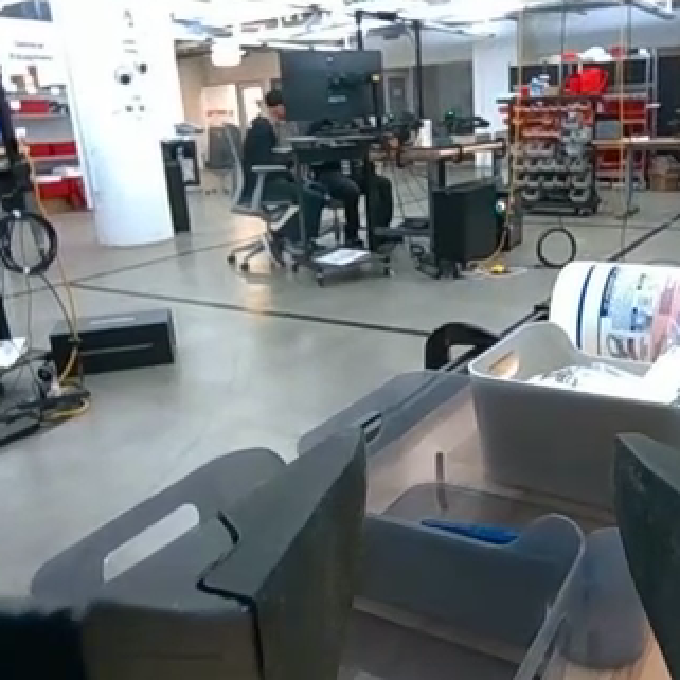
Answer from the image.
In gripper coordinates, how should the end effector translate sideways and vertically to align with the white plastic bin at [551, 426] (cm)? Right by 6 centimetres, down by 11 centimetres.
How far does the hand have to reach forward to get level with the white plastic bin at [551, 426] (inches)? 9 inches.
